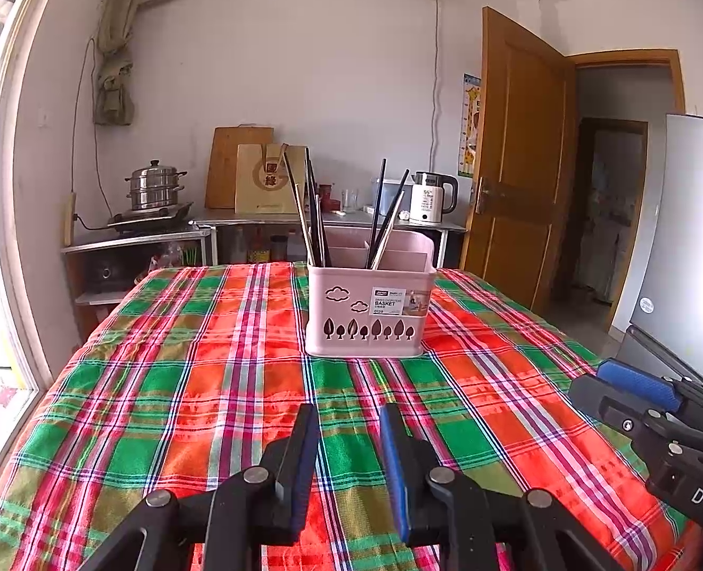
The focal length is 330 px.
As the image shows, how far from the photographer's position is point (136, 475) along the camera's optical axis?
18.0 cm

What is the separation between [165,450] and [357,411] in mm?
180

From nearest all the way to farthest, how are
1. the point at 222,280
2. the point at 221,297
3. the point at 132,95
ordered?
the point at 221,297 → the point at 222,280 → the point at 132,95

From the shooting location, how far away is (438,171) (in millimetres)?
1796

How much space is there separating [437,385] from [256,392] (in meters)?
0.194

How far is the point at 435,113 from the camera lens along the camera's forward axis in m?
1.668

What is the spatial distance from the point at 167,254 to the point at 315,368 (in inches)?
46.62

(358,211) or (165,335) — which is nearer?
(165,335)

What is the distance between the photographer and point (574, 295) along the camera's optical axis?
297.3 centimetres

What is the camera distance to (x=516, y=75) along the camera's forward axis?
1250 millimetres

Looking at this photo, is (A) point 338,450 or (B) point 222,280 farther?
(B) point 222,280

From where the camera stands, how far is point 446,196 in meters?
1.403

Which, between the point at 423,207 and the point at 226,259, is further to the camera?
the point at 226,259

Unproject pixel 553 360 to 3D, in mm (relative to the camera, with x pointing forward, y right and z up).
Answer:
(399, 295, -101)

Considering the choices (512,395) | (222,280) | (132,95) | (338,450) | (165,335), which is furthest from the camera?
(132,95)

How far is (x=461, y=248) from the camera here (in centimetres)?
153.0

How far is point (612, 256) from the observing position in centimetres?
304.2

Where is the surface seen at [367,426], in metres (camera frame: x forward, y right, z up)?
(0.271, 0.014, -0.126)

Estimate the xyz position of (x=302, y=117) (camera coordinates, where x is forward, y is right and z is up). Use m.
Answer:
(1.541, -0.252, 0.893)

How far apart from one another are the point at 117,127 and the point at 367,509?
195.8cm

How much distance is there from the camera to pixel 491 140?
1.333 metres

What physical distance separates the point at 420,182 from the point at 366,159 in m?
0.443

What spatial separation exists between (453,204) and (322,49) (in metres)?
1.106
